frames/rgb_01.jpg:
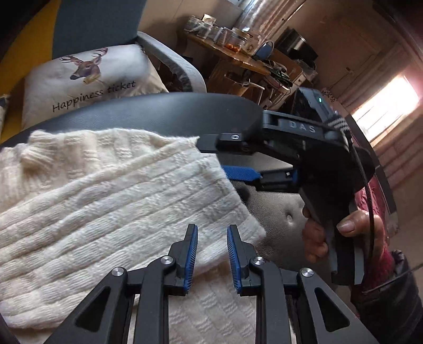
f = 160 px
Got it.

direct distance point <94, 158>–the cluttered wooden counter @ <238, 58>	855 mm
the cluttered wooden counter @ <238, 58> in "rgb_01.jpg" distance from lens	649 mm
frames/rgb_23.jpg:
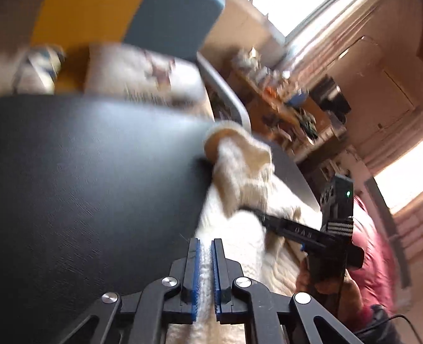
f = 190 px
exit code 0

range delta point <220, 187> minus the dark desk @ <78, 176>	79 mm
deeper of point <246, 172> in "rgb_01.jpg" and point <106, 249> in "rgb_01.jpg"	point <246, 172> in "rgb_01.jpg"
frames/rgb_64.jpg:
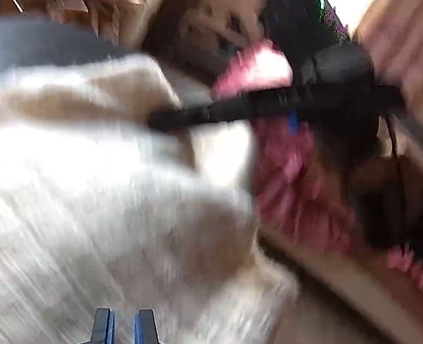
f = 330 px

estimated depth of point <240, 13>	2471 mm
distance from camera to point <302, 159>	956 mm
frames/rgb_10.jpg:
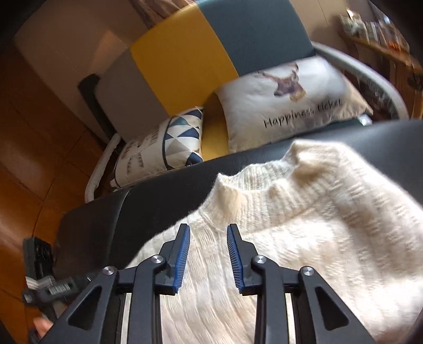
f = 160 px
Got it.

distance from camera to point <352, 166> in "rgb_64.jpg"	278 mm
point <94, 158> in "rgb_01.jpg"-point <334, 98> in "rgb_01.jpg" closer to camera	point <94, 158> in "rgb_01.jpg"
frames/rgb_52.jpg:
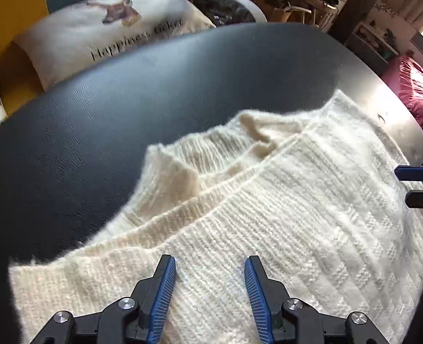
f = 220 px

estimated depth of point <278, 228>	149 mm
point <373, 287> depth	131 mm
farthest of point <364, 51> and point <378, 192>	point <364, 51>
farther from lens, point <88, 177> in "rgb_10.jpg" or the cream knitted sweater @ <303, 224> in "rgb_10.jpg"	point <88, 177> in "rgb_10.jpg"
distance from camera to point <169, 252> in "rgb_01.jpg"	86 mm
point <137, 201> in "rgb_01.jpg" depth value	139 mm
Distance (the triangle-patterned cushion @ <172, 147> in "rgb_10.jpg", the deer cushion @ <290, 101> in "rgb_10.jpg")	430 mm
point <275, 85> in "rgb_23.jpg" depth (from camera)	1192 mm
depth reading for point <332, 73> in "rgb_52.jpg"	367 mm
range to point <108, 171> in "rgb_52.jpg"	185 mm
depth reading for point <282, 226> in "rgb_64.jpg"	1036 mm
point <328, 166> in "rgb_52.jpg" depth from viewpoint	188 mm
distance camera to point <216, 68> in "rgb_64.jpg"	2541 mm
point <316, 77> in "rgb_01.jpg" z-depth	1587 mm
